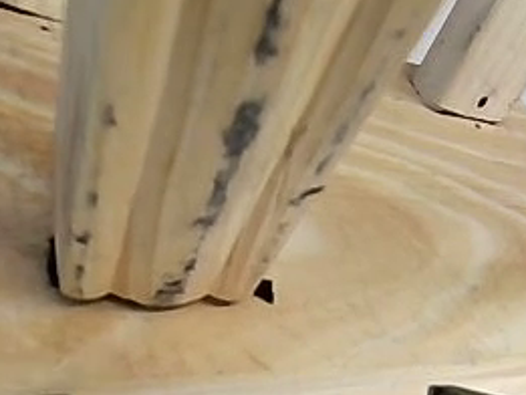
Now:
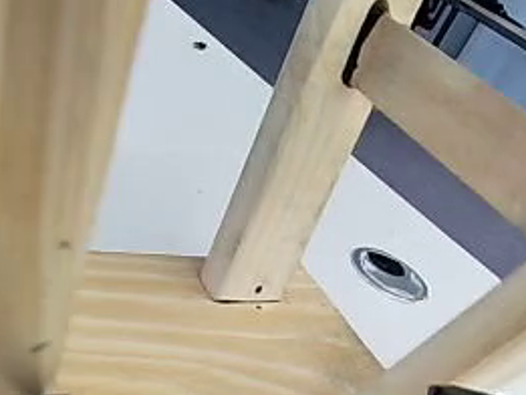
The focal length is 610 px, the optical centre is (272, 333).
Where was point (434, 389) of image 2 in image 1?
on the gripper
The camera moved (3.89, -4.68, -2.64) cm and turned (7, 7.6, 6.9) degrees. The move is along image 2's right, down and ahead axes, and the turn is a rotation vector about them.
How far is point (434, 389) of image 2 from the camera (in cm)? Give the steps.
Match in image 1: it moves with the camera, so can't triangulate
Depth by eye ≈ 10.5 cm
